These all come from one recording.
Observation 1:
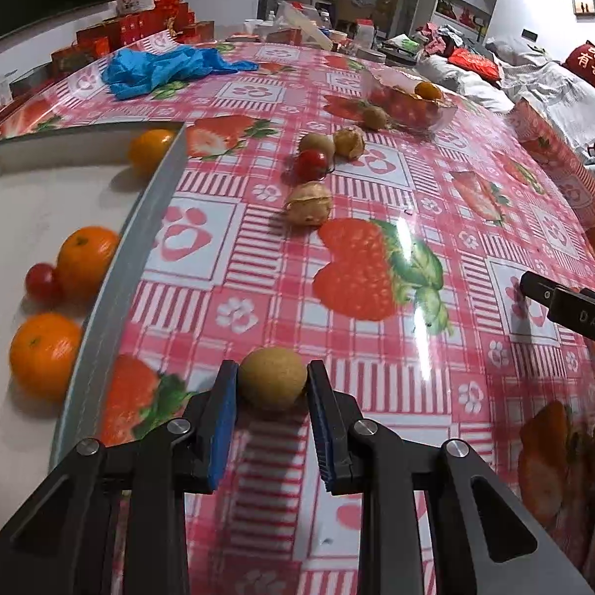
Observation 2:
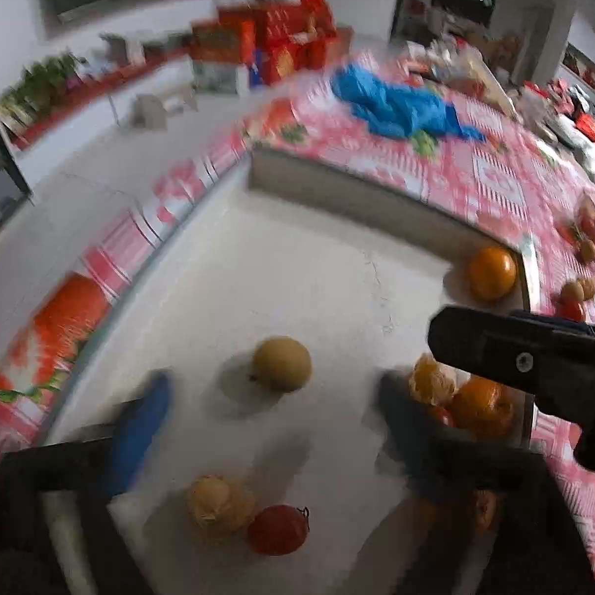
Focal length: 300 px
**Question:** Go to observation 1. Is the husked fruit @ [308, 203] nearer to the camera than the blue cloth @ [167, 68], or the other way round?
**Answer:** The husked fruit, it seems.

